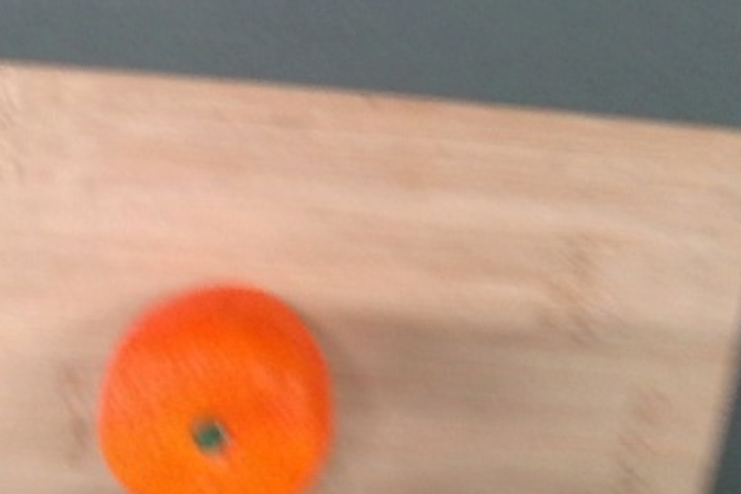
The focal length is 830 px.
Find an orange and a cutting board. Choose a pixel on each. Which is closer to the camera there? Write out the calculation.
Orange: at (213, 414), depth ~ 21.6 cm
Cutting board: at (522, 286), depth ~ 26.1 cm
Depths: 21.6 < 26.1
Closer: orange
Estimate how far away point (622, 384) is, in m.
0.268
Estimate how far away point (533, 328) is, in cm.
26.4
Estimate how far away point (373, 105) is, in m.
0.250
